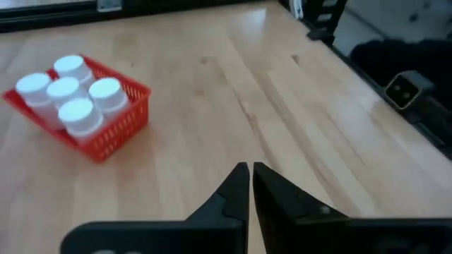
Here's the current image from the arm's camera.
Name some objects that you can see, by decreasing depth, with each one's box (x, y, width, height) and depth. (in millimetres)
1. white plastic bottle: [54, 55, 41, 35], 296 mm
2. red plastic basket: [3, 55, 149, 107], 288 mm
3. white plastic bottle: [16, 73, 48, 57], 269 mm
4. white plastic bottle: [46, 77, 42, 32], 265 mm
5. white plastic bottle: [88, 78, 42, 43], 263 mm
6. white plastic bottle: [58, 98, 47, 45], 247 mm

